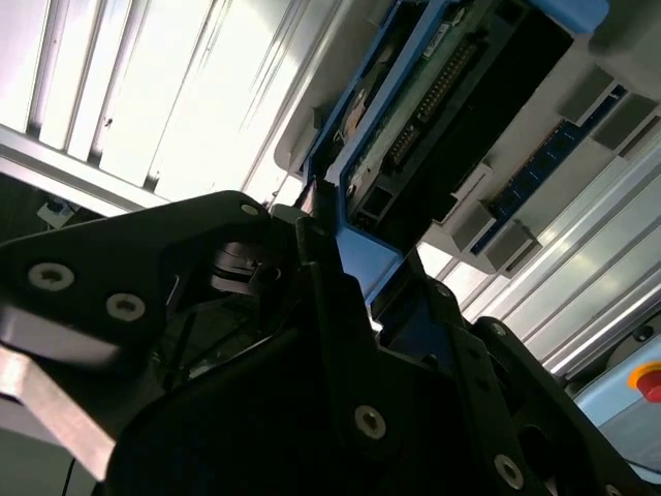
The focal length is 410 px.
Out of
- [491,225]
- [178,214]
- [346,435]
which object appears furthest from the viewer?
[491,225]

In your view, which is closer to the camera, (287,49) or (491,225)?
(287,49)

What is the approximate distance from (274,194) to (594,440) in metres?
0.251

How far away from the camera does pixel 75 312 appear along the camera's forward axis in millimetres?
63

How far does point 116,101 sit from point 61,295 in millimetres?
246

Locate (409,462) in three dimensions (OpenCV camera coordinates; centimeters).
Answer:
(1.4, 3.7, 7.0)

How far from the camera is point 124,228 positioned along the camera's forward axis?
0.275ft

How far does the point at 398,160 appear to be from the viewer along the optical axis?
123 mm

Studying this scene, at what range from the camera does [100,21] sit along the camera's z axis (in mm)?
241

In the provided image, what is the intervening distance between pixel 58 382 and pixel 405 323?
0.302 ft

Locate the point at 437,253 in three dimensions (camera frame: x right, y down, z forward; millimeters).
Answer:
(89, 7, 338)

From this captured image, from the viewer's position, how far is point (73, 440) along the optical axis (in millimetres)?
62

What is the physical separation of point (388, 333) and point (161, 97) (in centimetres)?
22.3

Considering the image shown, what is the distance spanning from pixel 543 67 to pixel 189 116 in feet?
0.755

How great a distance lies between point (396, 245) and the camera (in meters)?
0.130

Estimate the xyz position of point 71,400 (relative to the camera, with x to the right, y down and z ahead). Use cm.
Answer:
(-3.9, 2.3, 6.1)

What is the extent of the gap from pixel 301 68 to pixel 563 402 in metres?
0.231

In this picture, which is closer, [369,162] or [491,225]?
[369,162]

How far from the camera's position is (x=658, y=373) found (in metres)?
0.353

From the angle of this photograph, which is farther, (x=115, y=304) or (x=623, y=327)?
(x=623, y=327)

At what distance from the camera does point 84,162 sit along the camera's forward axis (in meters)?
0.286

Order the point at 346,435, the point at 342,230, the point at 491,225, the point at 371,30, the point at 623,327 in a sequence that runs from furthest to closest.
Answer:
the point at 623,327 → the point at 491,225 → the point at 371,30 → the point at 342,230 → the point at 346,435

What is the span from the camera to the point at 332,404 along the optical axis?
6.6 cm
